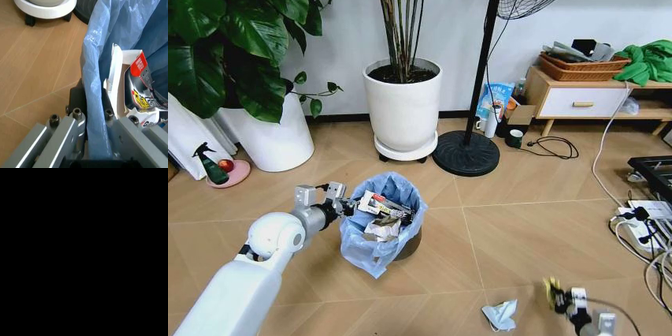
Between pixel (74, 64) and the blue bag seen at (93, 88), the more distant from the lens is pixel (74, 64).
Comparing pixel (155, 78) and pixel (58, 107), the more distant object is pixel (58, 107).
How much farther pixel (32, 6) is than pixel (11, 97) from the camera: 120 millimeters.
